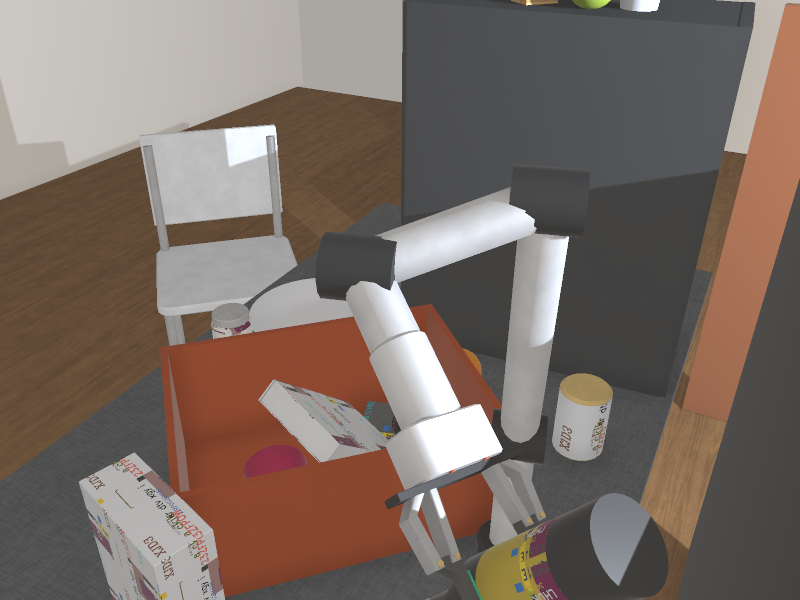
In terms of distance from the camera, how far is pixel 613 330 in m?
1.188

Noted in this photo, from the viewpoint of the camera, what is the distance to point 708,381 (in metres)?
2.399

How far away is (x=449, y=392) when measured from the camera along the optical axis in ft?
1.796

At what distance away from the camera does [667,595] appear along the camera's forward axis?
185.6cm

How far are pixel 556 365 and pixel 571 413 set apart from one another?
0.747 feet

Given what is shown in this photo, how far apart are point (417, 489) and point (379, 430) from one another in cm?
58.3

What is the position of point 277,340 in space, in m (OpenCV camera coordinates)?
(-0.177, 0.058, 1.067)

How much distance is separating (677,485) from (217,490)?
1.760 meters

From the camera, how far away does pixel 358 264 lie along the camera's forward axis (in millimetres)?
572

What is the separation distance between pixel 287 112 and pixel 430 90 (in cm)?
452.4

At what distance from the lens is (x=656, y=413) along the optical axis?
1.176m

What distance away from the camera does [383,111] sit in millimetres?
5472

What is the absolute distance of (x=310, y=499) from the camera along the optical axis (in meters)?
0.841

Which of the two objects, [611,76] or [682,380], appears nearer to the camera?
[611,76]

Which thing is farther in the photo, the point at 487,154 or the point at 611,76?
the point at 487,154

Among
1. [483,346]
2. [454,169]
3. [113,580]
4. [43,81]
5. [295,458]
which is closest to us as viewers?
[113,580]

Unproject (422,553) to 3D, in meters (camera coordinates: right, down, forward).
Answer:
(0.015, 0.168, 0.490)

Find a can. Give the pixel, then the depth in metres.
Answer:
(581, 416), 1.035 metres
